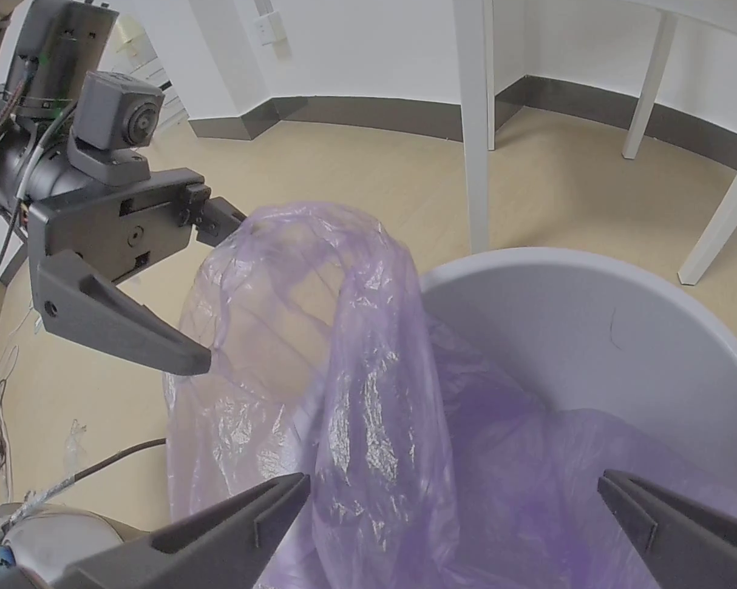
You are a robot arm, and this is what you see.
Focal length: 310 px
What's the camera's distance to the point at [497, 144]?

655 millimetres

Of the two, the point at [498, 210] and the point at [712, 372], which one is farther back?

the point at [498, 210]

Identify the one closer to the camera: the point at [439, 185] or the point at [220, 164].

the point at [439, 185]

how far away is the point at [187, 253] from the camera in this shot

732 millimetres

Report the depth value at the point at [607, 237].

414 millimetres

